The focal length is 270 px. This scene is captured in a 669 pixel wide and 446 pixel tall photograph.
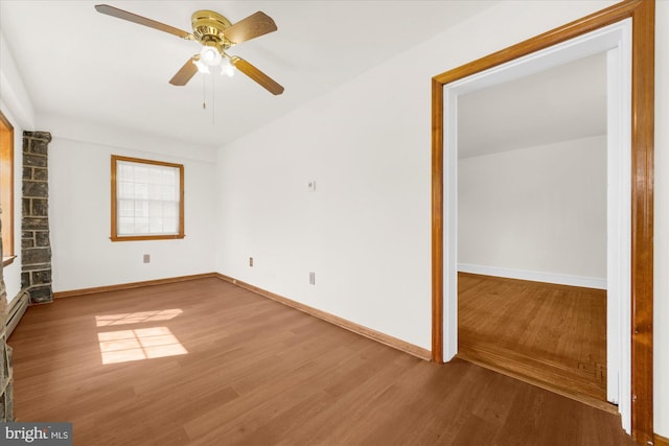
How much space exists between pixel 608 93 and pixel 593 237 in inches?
152

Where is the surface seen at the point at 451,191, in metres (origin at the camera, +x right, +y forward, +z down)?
(0.91, 2.07, -0.24)

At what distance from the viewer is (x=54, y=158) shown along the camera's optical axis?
11.9 feet

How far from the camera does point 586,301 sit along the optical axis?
3482mm

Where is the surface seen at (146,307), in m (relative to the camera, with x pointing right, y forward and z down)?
(-2.31, 3.28, 1.04)

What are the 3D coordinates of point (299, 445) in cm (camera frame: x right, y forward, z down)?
(-17, 128, 107)

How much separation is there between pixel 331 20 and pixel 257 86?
1179 millimetres

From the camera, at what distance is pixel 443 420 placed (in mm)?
1448

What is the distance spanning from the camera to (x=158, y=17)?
183cm

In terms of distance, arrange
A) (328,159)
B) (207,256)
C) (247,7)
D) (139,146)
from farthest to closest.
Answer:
(207,256)
(139,146)
(328,159)
(247,7)

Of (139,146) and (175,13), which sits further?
(139,146)

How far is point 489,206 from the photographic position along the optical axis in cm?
529

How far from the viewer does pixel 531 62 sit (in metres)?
1.64

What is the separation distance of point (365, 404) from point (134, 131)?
193 inches

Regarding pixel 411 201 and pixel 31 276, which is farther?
pixel 31 276

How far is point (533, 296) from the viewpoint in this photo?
12.2ft

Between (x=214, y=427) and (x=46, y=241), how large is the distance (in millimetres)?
3816

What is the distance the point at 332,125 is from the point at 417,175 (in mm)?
1193

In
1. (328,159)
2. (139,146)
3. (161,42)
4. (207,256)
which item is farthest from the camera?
(207,256)

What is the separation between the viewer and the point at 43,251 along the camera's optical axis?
3436 millimetres

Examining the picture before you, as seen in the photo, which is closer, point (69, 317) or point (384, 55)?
point (384, 55)

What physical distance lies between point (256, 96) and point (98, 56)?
1.34 m

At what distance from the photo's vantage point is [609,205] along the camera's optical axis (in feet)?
4.73
